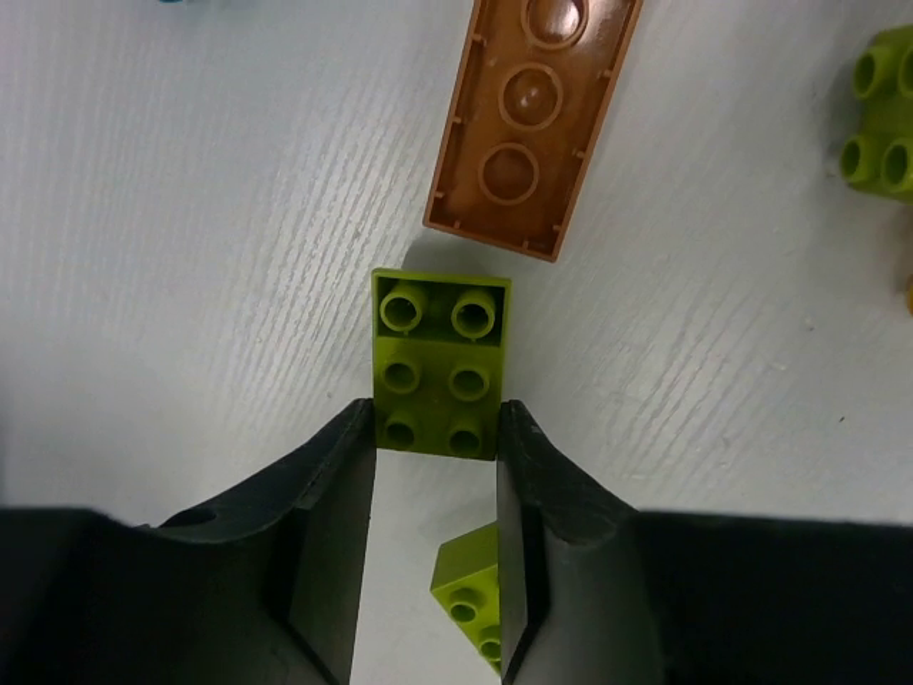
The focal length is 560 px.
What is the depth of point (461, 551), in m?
0.166
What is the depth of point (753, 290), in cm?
13.2
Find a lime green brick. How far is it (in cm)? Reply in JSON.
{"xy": [438, 324], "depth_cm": 13.2}
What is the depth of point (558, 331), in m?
0.143
